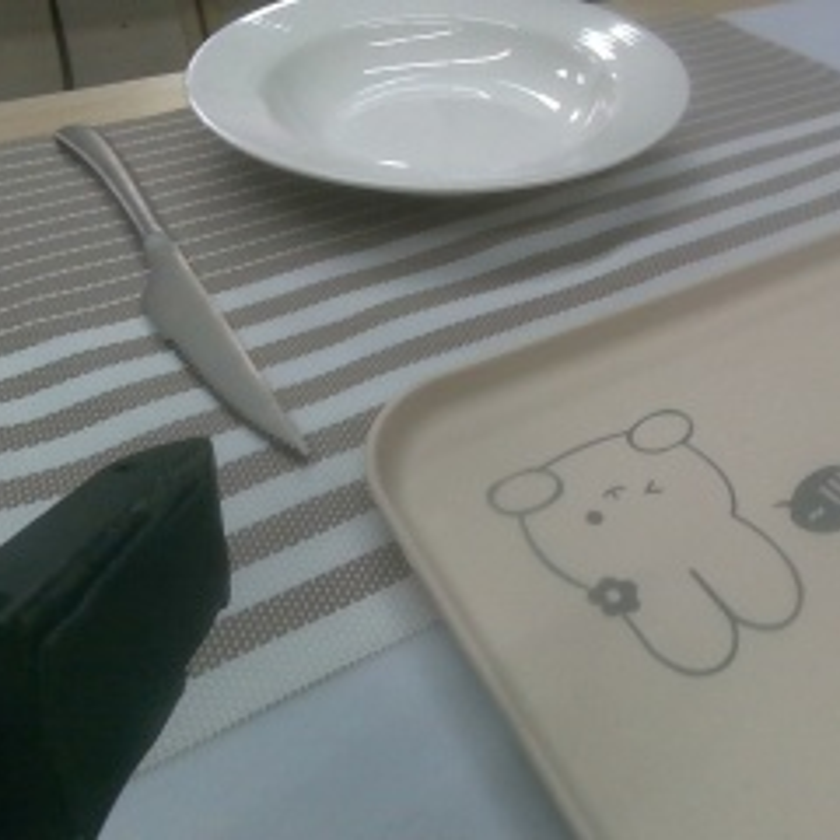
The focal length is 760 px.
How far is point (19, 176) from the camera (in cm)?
31.3
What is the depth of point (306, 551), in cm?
19.3
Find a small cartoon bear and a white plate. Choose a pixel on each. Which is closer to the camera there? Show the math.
Small cartoon bear: at (635, 530), depth ~ 20.0 cm
White plate: at (435, 96), depth ~ 36.0 cm
Depths: 20.0 < 36.0
Closer to the camera: small cartoon bear
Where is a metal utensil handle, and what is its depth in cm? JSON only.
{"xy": [78, 138], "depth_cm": 32.6}
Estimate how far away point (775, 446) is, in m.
0.223
